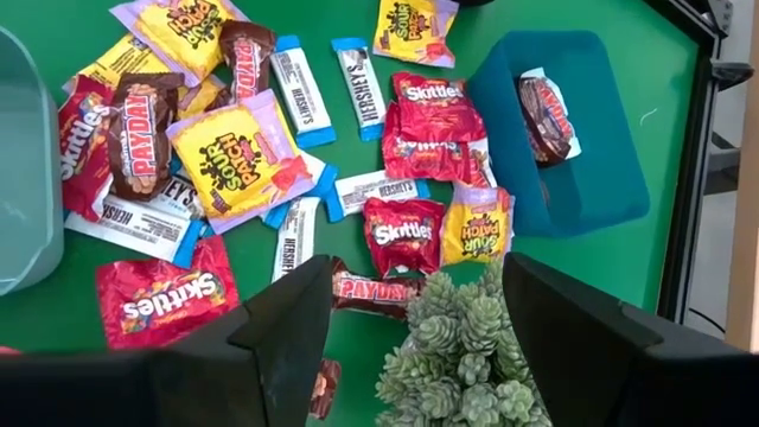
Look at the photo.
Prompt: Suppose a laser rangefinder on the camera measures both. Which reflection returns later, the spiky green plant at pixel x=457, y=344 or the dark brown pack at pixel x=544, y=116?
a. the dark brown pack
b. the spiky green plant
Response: a

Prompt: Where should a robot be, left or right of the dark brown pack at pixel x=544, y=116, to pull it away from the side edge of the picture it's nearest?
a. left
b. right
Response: a

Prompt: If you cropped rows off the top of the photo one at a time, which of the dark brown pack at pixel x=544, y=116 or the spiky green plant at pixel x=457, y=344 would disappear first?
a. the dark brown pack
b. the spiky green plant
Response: a

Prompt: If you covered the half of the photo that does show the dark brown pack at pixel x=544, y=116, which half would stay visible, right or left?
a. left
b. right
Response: a

